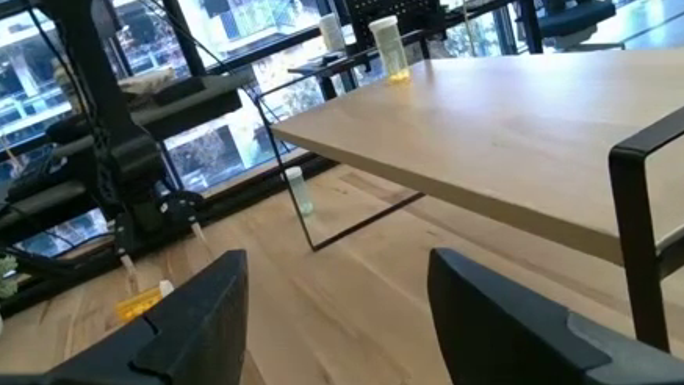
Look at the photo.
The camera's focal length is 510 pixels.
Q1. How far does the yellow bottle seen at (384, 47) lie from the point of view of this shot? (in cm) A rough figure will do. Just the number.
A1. 50

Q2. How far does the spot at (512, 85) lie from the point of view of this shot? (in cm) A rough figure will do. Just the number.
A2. 38

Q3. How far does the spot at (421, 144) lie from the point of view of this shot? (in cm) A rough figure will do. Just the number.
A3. 32

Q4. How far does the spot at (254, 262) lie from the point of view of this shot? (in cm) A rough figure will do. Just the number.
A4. 58

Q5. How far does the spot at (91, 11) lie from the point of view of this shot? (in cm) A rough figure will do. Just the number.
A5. 59

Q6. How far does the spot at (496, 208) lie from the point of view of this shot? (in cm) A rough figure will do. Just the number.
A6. 22

